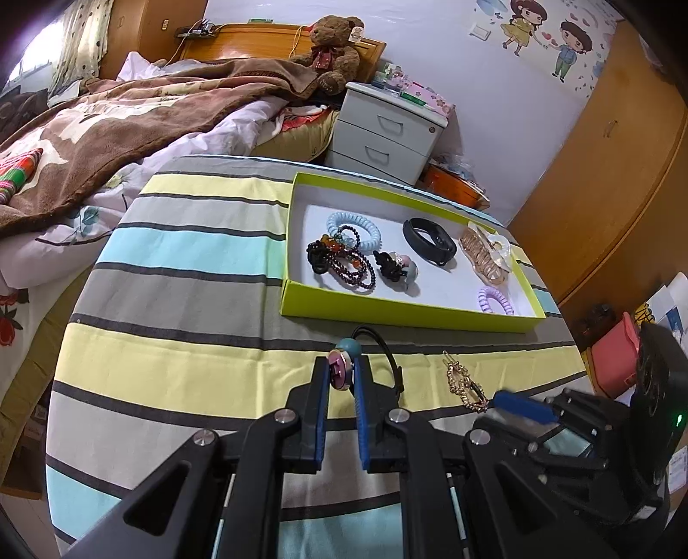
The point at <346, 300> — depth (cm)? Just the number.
16.5

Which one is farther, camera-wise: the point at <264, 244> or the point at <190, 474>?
point at <264, 244>

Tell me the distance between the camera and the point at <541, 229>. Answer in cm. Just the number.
89.9

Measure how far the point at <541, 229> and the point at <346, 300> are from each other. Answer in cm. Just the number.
119.1

